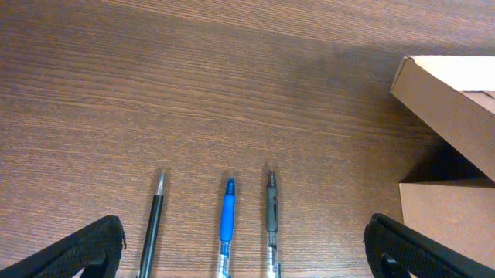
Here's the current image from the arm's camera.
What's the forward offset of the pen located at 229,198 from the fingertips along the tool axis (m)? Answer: 0.113 meters
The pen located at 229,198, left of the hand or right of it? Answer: left
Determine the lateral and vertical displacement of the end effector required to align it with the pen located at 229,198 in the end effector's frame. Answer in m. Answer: left: 0.017 meters, down: 0.078 meters
